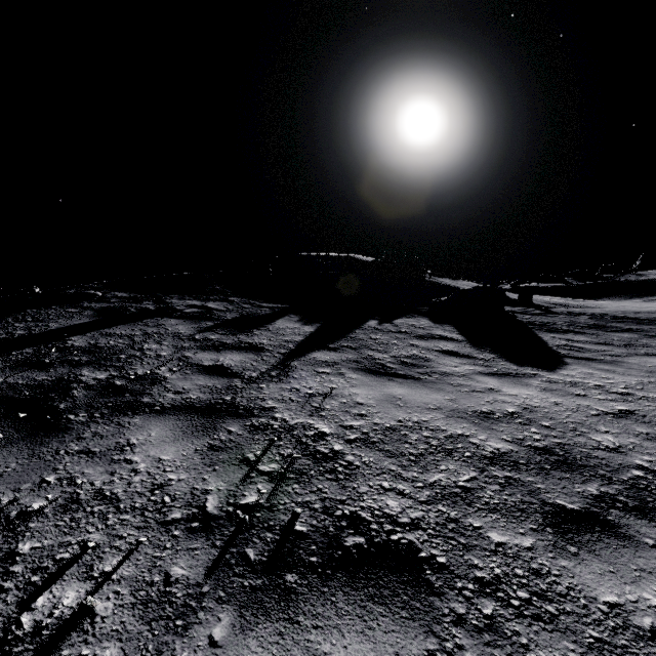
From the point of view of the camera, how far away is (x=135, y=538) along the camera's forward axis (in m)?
1.86

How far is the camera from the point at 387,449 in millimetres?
2814

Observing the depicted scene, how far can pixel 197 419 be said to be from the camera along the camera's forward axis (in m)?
3.23

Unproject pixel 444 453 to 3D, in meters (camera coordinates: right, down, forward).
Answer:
(0.98, 1.06, 2.77)

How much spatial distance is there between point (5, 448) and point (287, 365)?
3.05 meters

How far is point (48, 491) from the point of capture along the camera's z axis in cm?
219

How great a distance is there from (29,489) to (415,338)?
6118 millimetres

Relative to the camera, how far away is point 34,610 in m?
1.47

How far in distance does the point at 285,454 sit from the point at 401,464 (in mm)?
943

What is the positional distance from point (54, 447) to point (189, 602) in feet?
6.48

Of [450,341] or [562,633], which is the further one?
[450,341]

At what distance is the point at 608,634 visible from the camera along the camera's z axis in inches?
56.9

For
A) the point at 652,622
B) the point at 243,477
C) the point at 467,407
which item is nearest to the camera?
the point at 652,622

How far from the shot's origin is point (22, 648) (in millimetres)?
1336

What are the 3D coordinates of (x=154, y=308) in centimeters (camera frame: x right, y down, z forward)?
(-413, -48, 780)

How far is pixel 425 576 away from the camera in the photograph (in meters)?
1.70

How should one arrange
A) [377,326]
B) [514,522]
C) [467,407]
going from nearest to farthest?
[514,522] < [467,407] < [377,326]

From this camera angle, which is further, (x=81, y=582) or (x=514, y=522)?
(x=514, y=522)

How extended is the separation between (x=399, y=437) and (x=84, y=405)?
3.23 m

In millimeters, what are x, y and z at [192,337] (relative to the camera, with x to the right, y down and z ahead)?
(-2420, 173, 5844)

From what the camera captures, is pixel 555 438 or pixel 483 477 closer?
pixel 483 477

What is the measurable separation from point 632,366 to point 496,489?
5301 mm

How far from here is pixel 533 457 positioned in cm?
273
